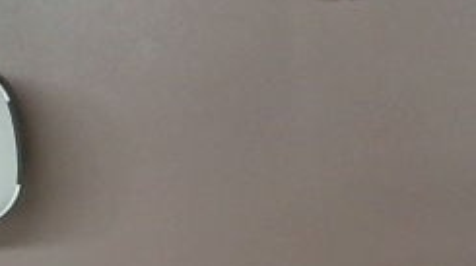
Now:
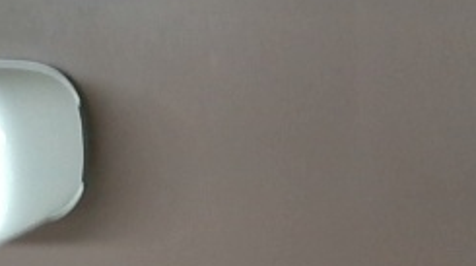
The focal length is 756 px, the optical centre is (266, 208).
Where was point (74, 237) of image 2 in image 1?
[15, 240]
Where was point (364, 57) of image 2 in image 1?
[299, 36]
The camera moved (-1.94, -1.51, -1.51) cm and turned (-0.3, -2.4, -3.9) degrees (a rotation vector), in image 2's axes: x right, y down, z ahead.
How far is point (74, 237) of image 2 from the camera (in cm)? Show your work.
Match in image 1: (15, 240)
Lens distortion: small
Corrected for the turn = (15, 240) rotated by (0.3, 2.4, 3.9) degrees = (48, 220)
Parallax in x = 48 - 74 = -26 px
Pixels from centre = 48 - 266 = -218 px
Depth = (focal length × move right - pixels from centre × move ahead) / parallax = (756 × (-1.94) - (-218) × (-1.51)) / (-26) = (-1466.64 - 329.18) / (-26) = -1795.82 / (-26) = 69.1 cm
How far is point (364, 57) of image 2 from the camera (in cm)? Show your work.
Match in image 1: (299, 36)
Lens distortion: small
Corrected for the turn = (299, 36) rotated by (0.3, 2.4, 3.9) degrees = (343, 35)
Parallax in y = 35 - 57 = -22 px
Pixels from centre = 35 - 208 = -173 px
Depth = (focal length × move down - pixels from centre × move ahead) / parallax = (756 × (-1.51) - (-173) × (-1.51)) / (-22) = (-1141.56 - 261.23) / (-22) = -1402.79 / (-22) = 63.8 cm
